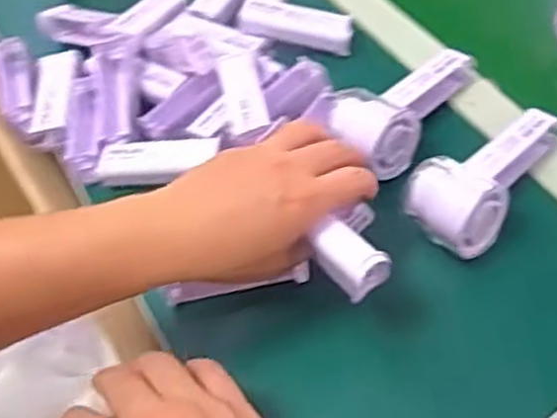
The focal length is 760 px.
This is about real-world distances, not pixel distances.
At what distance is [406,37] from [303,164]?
14.29 inches

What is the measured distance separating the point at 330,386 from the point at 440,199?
148mm

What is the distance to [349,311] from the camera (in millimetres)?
545

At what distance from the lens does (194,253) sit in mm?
473

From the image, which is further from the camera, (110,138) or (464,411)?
(110,138)

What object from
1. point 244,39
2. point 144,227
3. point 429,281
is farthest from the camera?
point 244,39

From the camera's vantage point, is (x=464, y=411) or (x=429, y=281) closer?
(x=464, y=411)

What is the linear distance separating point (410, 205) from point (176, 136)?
0.734 ft

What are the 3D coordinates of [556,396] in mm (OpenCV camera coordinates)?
(177, 120, 459)

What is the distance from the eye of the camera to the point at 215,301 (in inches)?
22.63

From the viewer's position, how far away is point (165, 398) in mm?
428

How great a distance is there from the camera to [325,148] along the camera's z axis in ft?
1.698

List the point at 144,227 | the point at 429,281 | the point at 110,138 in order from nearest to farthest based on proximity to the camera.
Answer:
the point at 144,227, the point at 429,281, the point at 110,138

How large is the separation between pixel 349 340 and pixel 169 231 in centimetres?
15.0

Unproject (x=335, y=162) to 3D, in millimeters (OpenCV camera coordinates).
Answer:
(40, -31, 515)

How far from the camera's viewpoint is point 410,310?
533 millimetres

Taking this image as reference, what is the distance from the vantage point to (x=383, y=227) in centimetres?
56.9

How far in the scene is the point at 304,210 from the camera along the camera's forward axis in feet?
1.582

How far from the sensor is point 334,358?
0.526m

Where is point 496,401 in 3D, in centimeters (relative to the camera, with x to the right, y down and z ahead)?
(14.1, 12.5, 47.3)

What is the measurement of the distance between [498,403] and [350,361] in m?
0.106

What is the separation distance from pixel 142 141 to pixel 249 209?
22.6 centimetres

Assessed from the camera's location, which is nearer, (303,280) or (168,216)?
(168,216)
